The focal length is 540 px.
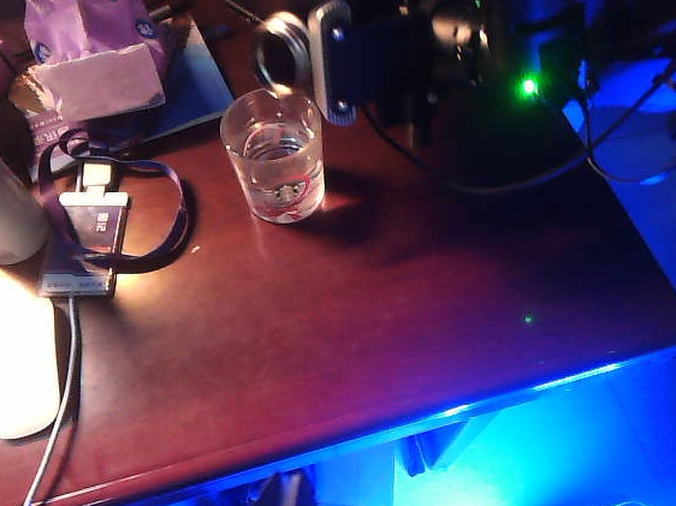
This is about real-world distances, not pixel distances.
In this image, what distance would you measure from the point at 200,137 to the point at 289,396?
0.916ft

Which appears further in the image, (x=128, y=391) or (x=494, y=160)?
(x=494, y=160)

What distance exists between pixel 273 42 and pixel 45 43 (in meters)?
0.256

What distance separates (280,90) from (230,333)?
19.6cm

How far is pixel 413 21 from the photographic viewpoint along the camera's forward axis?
36.8 centimetres

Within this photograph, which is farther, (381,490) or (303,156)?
(381,490)

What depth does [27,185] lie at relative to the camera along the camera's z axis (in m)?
0.517

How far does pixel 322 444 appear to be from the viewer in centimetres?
40.4

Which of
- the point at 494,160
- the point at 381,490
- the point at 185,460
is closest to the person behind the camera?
the point at 185,460

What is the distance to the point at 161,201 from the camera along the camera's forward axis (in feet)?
1.690

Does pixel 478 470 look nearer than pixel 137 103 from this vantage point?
No

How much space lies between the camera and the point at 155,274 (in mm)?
476

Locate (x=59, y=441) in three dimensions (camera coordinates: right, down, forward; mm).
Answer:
(-208, 141, 408)

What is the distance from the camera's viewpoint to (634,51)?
33.2 centimetres

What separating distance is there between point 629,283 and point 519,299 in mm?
93

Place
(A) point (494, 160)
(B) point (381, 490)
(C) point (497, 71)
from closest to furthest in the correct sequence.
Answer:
(C) point (497, 71)
(A) point (494, 160)
(B) point (381, 490)

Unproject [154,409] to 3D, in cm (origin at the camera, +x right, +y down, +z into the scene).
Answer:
(-14.0, 12.0, 41.8)

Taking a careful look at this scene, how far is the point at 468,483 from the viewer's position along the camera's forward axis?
3.963 feet

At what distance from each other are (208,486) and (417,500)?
910mm

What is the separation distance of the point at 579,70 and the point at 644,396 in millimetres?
1199

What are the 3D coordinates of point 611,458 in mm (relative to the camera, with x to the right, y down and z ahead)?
(617, 464, 1225)

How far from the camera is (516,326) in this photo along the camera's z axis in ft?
1.439

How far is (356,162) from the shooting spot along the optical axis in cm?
52.5
